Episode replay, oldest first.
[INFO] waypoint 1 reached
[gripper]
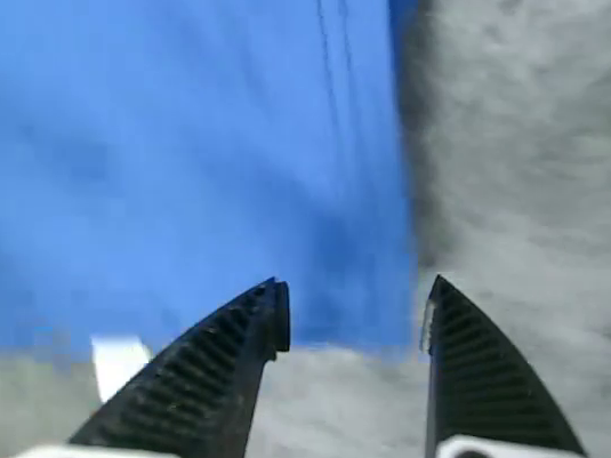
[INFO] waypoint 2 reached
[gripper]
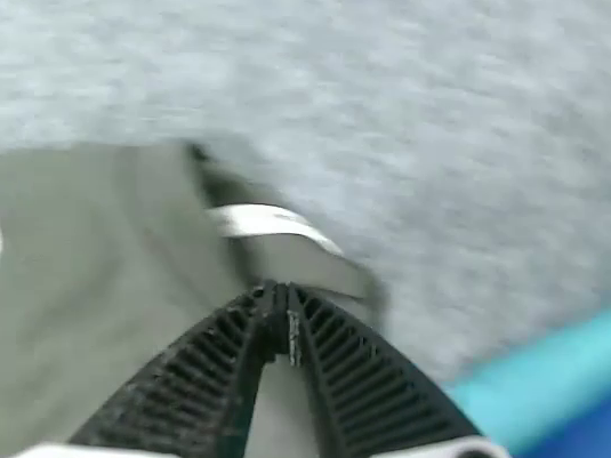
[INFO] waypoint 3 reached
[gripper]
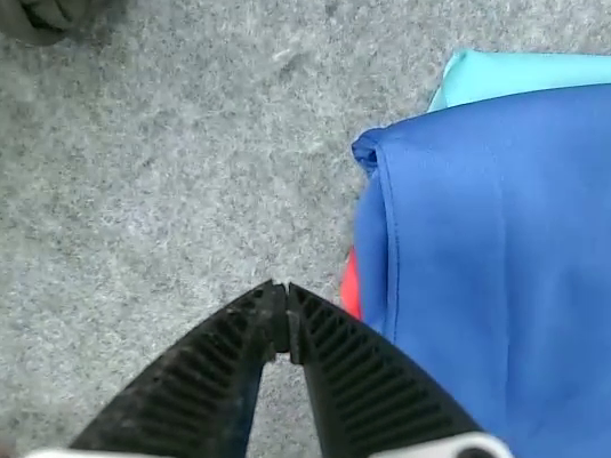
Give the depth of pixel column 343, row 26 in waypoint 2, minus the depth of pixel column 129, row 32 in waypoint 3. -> -2.8 cm.
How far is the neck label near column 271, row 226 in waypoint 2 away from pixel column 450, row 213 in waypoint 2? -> 6.2 cm.
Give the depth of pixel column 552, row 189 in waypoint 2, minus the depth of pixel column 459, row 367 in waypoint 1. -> 7.8 cm.
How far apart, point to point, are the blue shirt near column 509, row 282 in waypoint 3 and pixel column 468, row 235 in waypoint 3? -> 2.6 cm.
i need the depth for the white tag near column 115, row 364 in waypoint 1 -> 18.3 cm.
